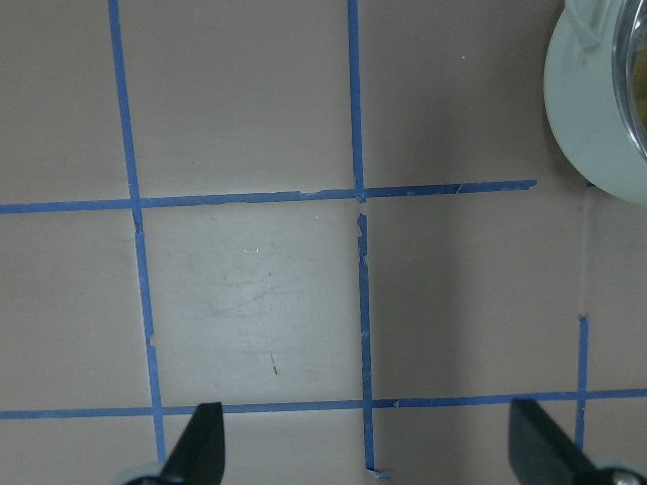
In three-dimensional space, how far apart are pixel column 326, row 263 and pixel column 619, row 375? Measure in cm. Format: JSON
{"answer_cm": 35.6}
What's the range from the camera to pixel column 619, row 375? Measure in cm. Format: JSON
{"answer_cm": 52.7}
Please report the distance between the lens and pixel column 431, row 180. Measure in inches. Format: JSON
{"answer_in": 19.5}
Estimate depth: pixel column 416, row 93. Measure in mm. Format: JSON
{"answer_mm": 483}
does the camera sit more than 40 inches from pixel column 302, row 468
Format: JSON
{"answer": false}
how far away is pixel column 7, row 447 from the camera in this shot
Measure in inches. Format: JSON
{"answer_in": 21.9}
